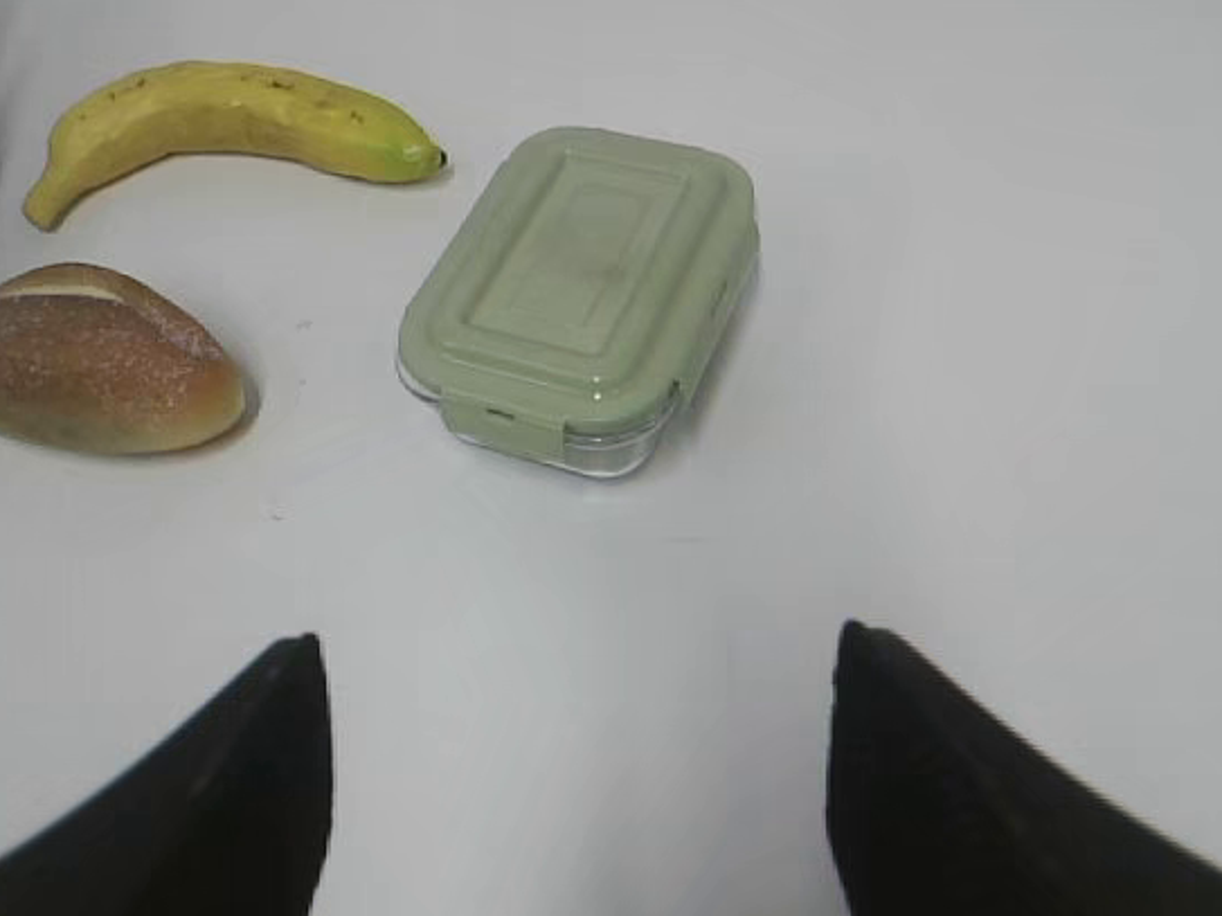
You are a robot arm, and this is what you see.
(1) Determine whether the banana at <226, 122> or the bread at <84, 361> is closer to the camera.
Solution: the bread
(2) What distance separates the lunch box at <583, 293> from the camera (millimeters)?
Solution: approximately 385 mm
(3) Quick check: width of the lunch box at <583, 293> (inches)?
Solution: approximately 4.2 in
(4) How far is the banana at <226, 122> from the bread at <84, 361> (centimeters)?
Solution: approximately 17.7 cm
